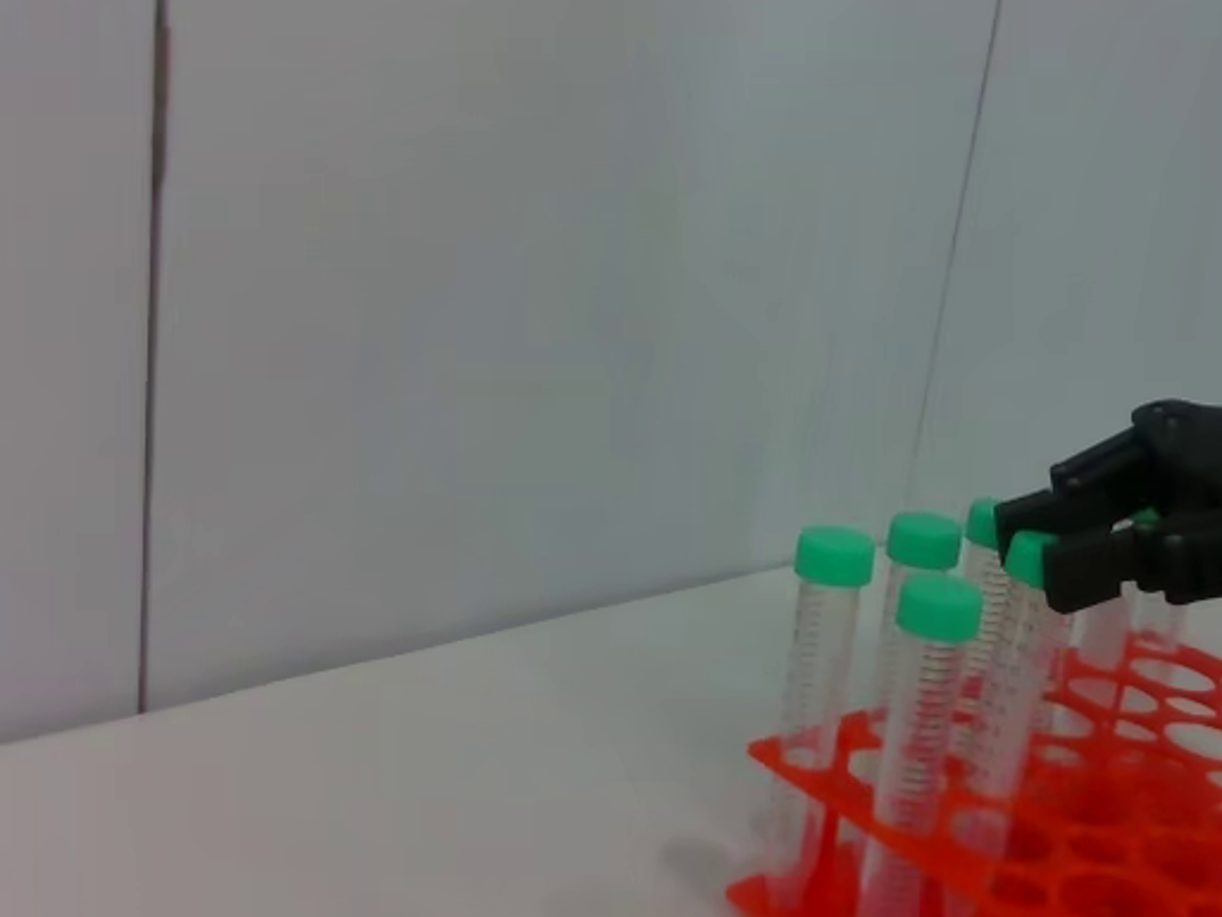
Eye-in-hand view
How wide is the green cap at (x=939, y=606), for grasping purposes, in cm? 1.9
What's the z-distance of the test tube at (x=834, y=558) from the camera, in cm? 36.5
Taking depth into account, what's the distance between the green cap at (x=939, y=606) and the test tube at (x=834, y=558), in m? 0.033
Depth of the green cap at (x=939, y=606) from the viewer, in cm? 34.6
